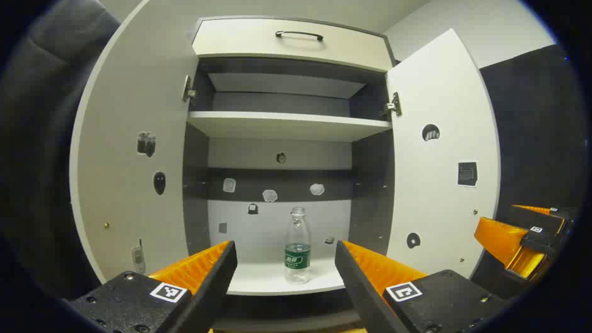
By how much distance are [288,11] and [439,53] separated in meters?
1.708

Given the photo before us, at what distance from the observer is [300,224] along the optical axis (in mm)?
453

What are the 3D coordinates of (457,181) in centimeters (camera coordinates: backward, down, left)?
(-24.8, 3.2, -26.2)

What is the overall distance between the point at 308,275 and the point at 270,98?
2.008ft

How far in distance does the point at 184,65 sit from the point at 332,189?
579 mm

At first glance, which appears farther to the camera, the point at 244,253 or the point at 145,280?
the point at 244,253

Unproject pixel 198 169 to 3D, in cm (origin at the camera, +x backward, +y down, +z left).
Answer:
(-49.5, 1.4, 26.0)

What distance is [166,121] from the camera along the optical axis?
0.939 ft

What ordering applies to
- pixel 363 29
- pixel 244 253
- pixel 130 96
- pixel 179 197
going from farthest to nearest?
1. pixel 244 253
2. pixel 363 29
3. pixel 179 197
4. pixel 130 96

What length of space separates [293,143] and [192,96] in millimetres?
356

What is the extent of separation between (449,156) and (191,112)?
524mm

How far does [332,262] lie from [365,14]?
2093 millimetres

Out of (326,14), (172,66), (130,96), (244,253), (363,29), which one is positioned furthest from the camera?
(326,14)

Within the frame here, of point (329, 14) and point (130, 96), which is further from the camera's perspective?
point (329, 14)

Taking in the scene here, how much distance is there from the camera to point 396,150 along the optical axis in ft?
1.417

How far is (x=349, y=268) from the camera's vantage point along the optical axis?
0.116 meters

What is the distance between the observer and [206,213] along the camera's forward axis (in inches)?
22.46

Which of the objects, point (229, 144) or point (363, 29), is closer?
point (363, 29)

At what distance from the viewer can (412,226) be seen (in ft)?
1.127

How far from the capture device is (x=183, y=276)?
8.7 cm

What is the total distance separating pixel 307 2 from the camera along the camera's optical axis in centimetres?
117.1

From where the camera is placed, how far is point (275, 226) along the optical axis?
0.619 meters

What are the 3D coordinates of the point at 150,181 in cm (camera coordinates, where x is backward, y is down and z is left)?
(-24.5, 2.9, 21.6)
